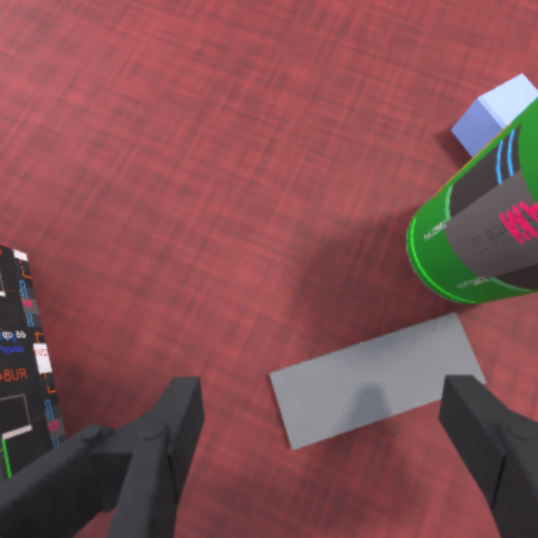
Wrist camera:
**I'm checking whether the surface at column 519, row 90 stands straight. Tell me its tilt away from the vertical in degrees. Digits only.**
90

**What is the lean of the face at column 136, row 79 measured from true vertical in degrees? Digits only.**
90

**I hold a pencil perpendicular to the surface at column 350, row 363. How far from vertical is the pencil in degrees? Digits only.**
0

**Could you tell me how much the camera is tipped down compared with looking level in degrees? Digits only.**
77

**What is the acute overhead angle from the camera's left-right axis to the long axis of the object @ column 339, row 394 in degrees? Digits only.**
17

